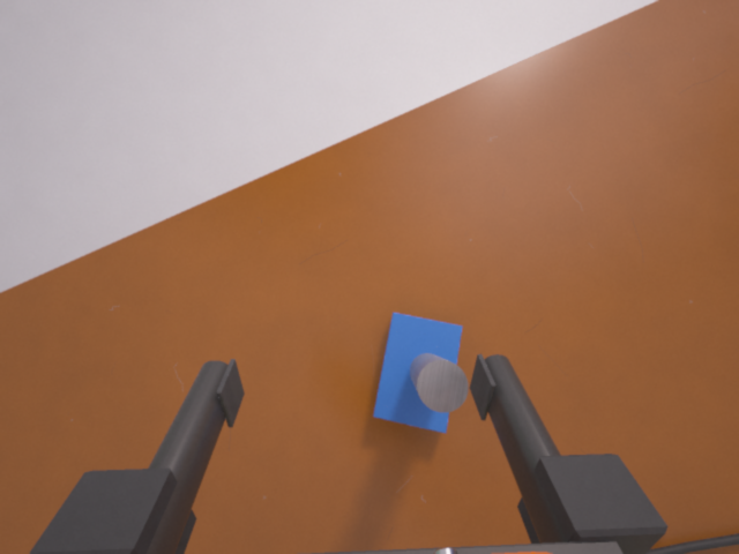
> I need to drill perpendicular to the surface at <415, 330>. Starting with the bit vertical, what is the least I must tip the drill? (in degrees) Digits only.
0
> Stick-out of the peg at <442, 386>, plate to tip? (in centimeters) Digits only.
6.5
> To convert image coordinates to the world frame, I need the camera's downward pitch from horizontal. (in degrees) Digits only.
79
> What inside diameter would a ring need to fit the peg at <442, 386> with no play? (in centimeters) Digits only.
2.4
